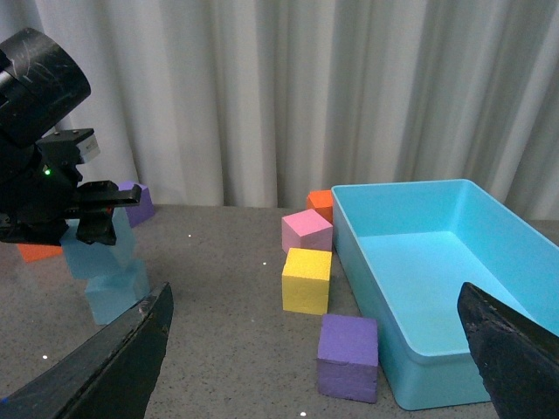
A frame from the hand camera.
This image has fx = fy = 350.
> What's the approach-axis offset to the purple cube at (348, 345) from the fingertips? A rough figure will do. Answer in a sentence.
The purple cube at (348, 345) lies ahead of the gripper tips, along the gripper axis, by 0.16 m.
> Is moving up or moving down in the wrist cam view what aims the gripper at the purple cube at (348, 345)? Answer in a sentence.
Judging by the wrist camera, the tool tip reaches alignment with the purple cube at (348, 345) by moving down.
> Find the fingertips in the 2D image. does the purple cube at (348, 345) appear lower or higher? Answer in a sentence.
In the 2D image, the purple cube at (348, 345) appears lower than the fingertips.
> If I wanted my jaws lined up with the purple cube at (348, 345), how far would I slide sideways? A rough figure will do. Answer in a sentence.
Laterally, the purple cube at (348, 345) lies away from the gripper tips by 0.06 m to the right.
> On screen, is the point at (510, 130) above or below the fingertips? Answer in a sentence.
In the frame, the point at (510, 130) is above the fingertips.
